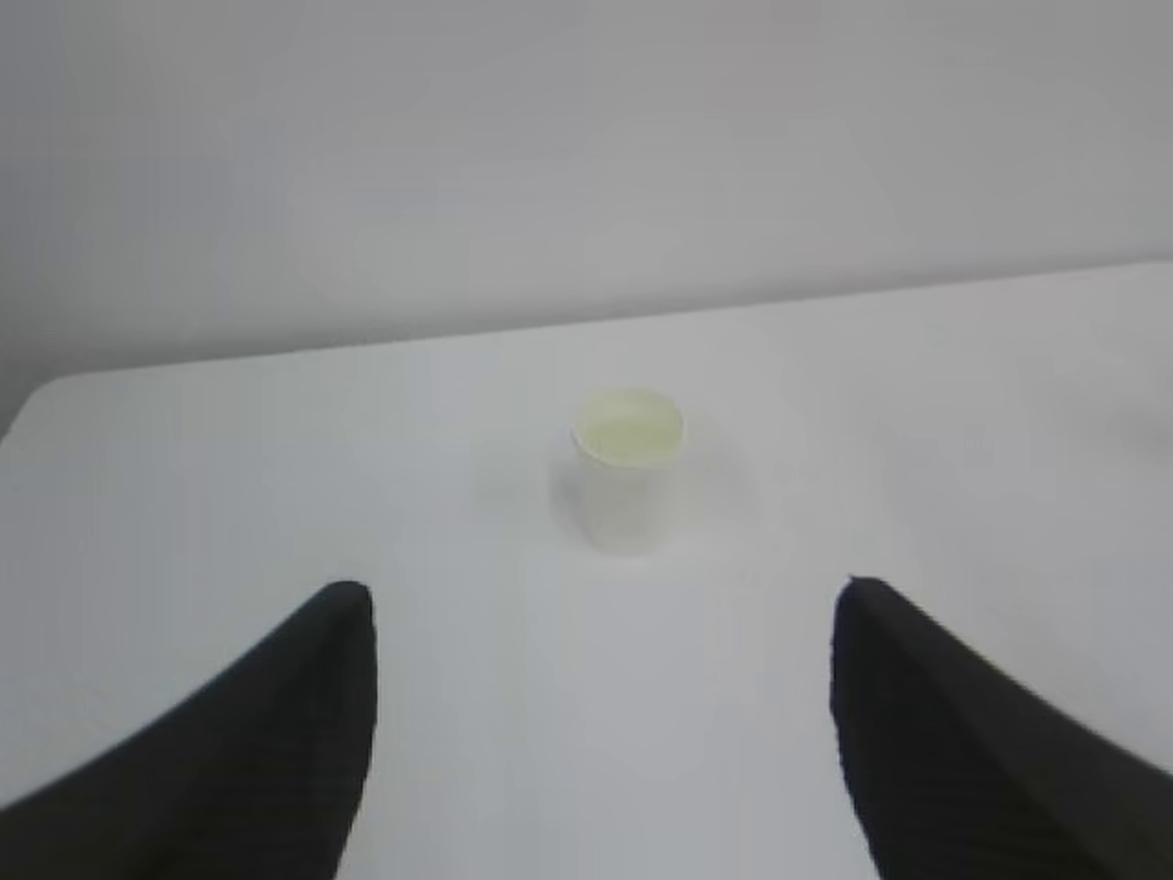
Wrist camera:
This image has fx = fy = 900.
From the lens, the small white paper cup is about 53 cm away.
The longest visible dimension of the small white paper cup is 10 cm.
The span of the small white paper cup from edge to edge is 5 cm.
